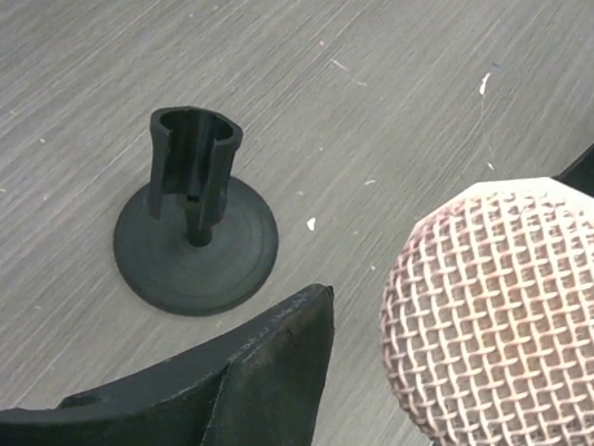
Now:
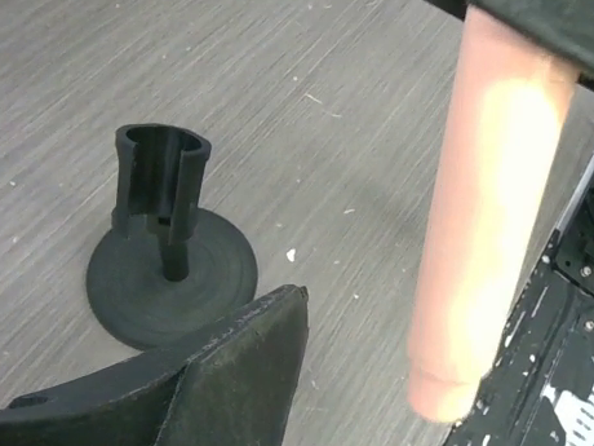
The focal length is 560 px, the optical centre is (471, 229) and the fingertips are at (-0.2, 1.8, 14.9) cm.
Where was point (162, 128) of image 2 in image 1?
[193, 112]
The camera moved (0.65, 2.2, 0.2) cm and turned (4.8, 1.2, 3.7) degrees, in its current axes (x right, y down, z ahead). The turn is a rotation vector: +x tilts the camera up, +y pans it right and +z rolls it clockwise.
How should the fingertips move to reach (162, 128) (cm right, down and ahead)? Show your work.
Same point in image 1: (193, 112)
Lens distortion: small
Without the rotation = (193, 112) rotated by (-4.8, -1.2, -3.7) degrees = (176, 178)
Disparity in y = 178 - 128 = 50 px
Pixels from centre = 178 - 229 = -51 px
Depth = (focal length × move down - pixels from centre × move ahead) / disparity = (560 × 2.2 - (-51) × 0.2) / 50 = (1232 - (-10.2)) / 50 = 1242.2 / 50 = 24.8 cm
Right of the camera = (x - centre x) × depth / focal length = (162 - 471) × 24.8 / 560 = -13.7 cm
Down from the camera = (y - centre y) × depth / focal length = (128 - 229) × 24.8 / 560 = -4.5 cm
Offset = (right, down, depth) - fingertips = (-13.7, -4.5, 24.8) - (-0.2, 1.8, 14.9) = (-13.5, -6.3, 9.9) cm
Between the fingers? no
